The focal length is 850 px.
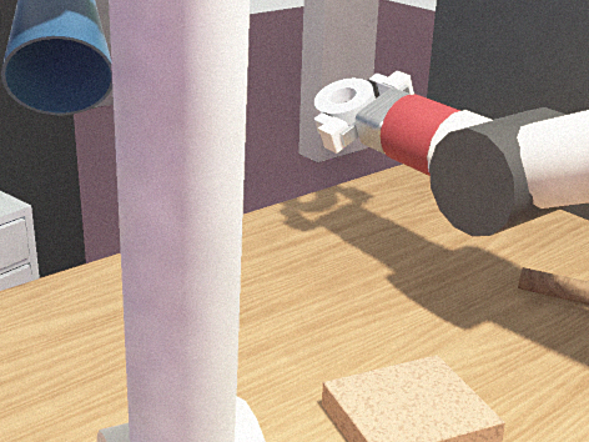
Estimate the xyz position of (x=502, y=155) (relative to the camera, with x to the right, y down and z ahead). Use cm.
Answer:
(18.3, -5.8, 75.1)

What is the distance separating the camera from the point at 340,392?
73.6cm

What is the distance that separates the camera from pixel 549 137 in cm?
73.8

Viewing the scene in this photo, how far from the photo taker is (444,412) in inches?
28.21

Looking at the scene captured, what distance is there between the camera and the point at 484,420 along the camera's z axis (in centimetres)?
70.9

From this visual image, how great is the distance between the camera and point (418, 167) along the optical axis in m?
0.88

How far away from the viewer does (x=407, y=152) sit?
0.88 meters

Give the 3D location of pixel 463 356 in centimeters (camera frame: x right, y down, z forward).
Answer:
(16.6, 13.3, 83.8)

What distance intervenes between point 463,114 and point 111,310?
417 mm

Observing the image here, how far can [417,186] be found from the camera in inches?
48.00

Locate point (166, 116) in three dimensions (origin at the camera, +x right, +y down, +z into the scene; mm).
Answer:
(-59, -48, 387)

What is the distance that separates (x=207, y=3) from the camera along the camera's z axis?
36.5 centimetres

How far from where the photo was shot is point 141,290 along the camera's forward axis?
440mm
